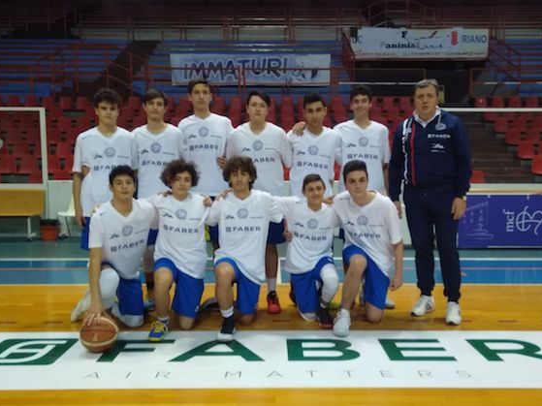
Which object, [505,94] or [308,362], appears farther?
[505,94]

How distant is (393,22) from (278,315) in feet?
51.1

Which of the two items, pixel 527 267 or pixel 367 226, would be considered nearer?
pixel 367 226

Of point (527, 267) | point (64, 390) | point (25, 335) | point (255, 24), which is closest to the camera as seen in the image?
point (64, 390)

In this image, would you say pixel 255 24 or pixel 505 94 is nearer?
pixel 505 94

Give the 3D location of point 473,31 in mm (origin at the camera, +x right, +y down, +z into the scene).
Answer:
(5166, -4375, 13799)

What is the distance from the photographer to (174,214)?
13.1 ft

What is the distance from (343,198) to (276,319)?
1.11 metres

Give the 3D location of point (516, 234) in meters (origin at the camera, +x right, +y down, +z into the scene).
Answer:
(3.37, 0.44, 7.44)

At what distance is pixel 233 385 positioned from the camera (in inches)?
120

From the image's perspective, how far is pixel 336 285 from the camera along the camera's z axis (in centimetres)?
404

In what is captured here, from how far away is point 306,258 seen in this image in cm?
423

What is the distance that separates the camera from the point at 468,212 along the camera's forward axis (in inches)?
291

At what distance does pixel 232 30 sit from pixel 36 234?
1130 cm

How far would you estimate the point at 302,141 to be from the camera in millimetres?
4460

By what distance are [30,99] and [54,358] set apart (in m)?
10.2

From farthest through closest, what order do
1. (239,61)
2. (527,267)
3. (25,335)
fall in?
1. (239,61)
2. (527,267)
3. (25,335)

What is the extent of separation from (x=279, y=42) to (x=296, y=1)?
177 inches

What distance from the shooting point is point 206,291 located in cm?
526

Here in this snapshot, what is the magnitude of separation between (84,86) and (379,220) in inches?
438

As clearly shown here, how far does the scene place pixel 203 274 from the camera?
13.3ft

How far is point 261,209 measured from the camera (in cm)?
408

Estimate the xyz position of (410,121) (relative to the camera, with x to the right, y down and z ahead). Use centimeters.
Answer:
(108, -63, 420)
